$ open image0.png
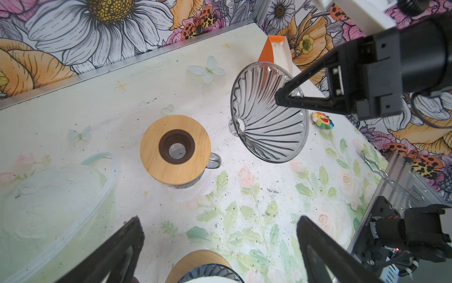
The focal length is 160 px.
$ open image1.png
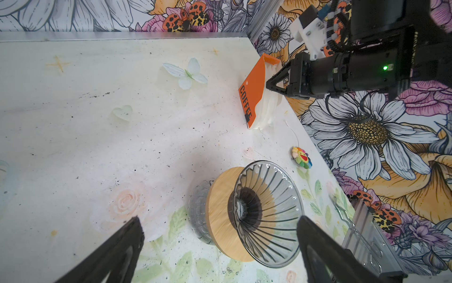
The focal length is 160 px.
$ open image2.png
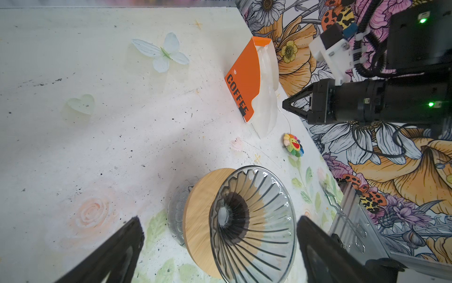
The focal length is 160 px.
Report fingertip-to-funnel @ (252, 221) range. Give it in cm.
13.5
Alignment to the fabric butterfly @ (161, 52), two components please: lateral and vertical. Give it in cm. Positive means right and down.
(-12.6, -8.4)
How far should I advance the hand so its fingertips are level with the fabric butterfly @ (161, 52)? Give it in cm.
33.5
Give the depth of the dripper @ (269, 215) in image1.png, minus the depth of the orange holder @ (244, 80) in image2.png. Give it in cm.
-12.7
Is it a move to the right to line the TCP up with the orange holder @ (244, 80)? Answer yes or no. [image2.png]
Yes.
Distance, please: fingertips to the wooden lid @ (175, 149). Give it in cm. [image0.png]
22.0
